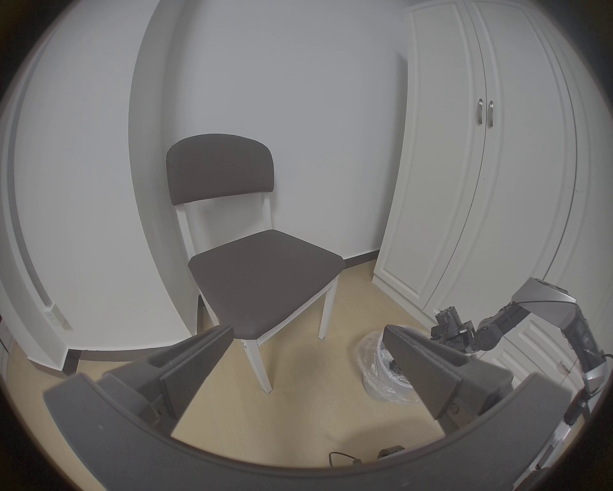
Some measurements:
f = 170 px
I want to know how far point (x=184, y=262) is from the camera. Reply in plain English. Roughly 0.651 meters.
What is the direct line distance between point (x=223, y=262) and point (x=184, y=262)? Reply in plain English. About 0.366 meters apart.
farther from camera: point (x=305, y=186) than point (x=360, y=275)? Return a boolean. False
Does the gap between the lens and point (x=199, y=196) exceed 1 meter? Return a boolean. False
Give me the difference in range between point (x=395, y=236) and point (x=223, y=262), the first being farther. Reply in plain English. Roughly 0.411 meters farther from the camera.
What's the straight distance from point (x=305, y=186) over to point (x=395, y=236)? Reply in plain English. About 0.567 meters, straight-line.
